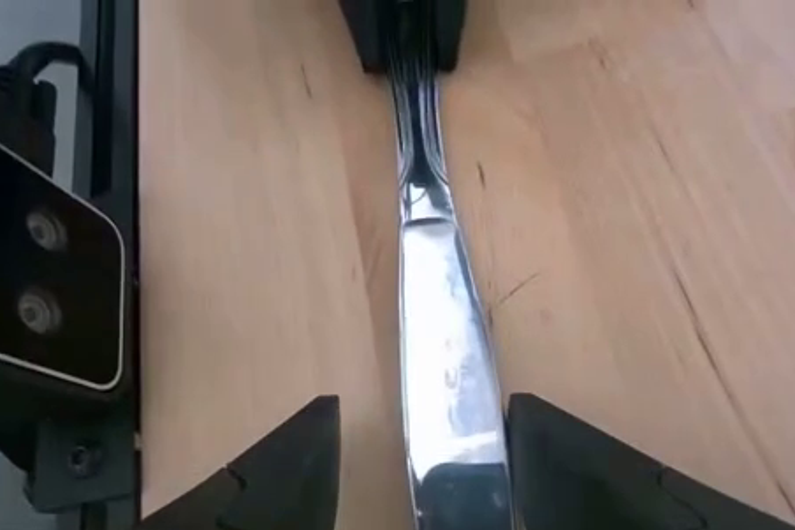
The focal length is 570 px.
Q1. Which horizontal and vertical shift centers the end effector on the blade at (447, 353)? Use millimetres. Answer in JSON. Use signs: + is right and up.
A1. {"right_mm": 3, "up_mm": 11}

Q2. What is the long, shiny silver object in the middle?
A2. A table knife

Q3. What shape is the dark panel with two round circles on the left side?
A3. Rectangular with rounded corners

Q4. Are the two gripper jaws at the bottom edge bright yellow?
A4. No, they are black

